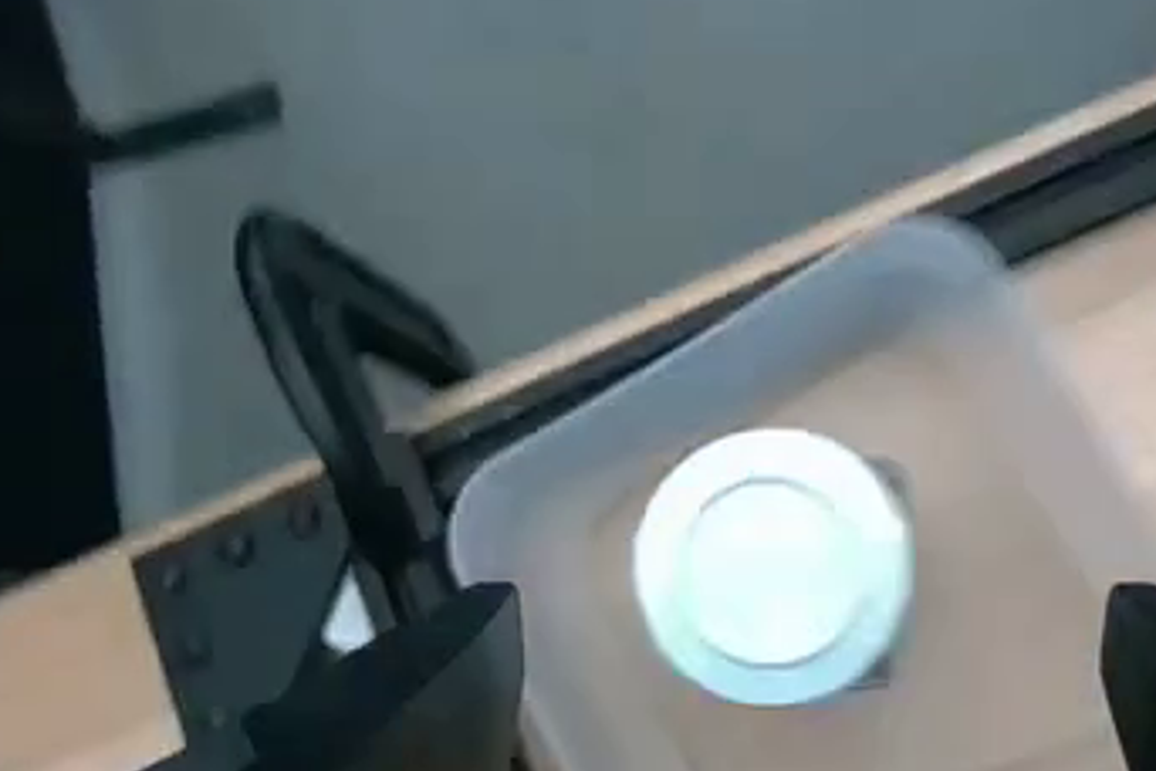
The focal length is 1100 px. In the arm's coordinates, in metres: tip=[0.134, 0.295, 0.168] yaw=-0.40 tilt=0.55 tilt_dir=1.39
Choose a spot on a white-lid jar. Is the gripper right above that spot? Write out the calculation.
White-lid jar: at (772, 569)
Going straight down, the gripper lands at: (830, 654)
Offset right in the picture ≈ -0.010 m
Offset up in the picture ≈ 0.014 m
Picture right, in the arm's axes = (cos(yaw), sin(yaw)) = (cos(-0.40), sin(-0.40)) = (0.921, -0.389)
Picture up, in the arm's axes = (-sin(yaw), cos(yaw)) = (0.389, 0.921)
Move = offset right × picture right + offset up × picture up = -0.010 × (0.921, -0.389) + 0.014 × (0.389, 0.921) = (-0.004, 0.017) m
Target = tip + move = (0.134, 0.295) + (-0.004, 0.017) = (0.130, 0.312) m
Length of the move = √((-0.004)² + 0.017²) = 0.017 m
Lined up (within 0.02 m)? 0.017 < 0.02, so yes
